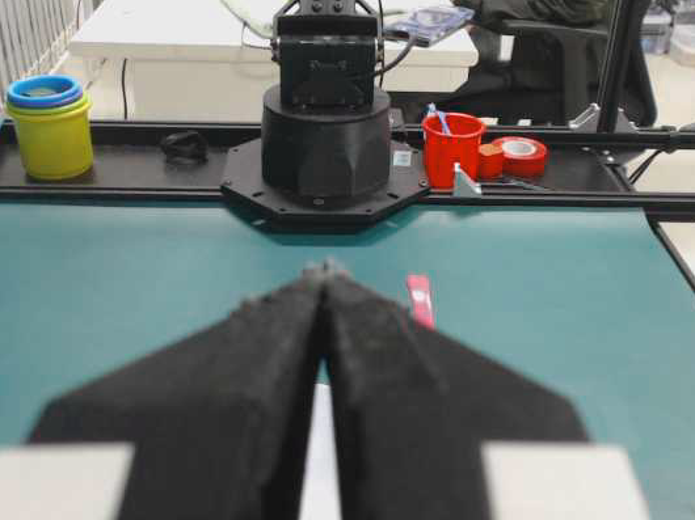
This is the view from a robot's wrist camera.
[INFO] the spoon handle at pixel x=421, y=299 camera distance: 0.641 m
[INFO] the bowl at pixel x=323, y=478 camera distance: 0.459 m
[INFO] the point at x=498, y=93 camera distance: 1.901 m
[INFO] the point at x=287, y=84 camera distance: 0.716 m
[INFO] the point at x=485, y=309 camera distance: 0.647 m
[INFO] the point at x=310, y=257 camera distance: 0.699 m
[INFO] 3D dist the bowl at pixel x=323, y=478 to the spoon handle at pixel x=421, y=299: 0.215 m
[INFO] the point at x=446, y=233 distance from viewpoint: 0.748 m
